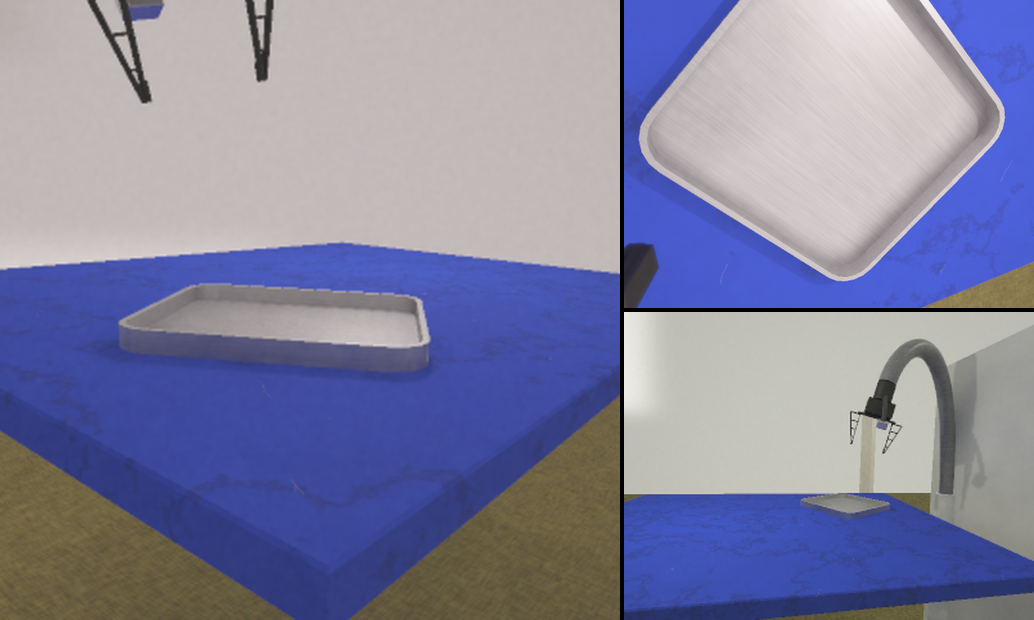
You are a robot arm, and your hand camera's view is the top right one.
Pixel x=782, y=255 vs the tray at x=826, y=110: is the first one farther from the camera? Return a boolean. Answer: true
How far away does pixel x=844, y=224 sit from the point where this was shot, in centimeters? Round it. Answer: The camera is 34 centimeters from pixel x=844, y=224.
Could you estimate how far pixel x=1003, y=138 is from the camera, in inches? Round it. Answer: Somewhere near 14 inches.
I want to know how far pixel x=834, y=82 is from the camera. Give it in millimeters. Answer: Depth: 280 millimeters.
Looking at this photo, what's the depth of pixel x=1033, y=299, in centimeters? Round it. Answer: I'd say 190 centimeters.
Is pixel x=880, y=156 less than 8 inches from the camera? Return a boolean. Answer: false
